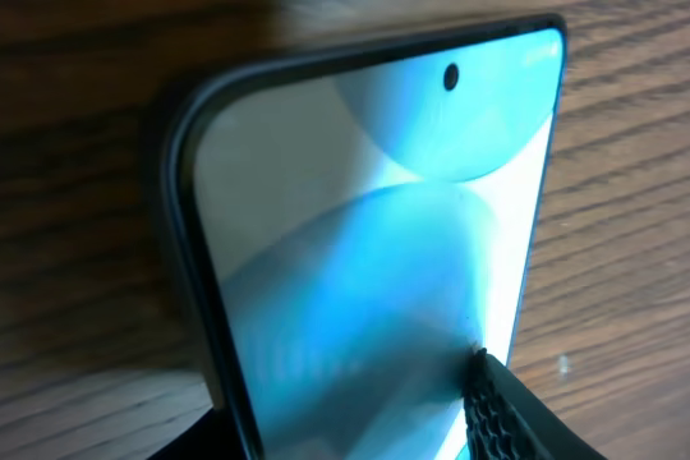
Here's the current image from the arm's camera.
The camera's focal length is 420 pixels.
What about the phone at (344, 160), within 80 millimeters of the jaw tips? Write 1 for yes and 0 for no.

1

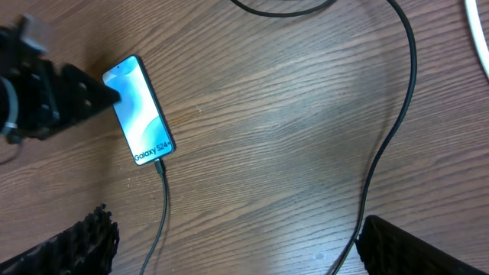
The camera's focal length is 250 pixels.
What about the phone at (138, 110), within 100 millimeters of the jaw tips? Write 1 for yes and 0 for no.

0

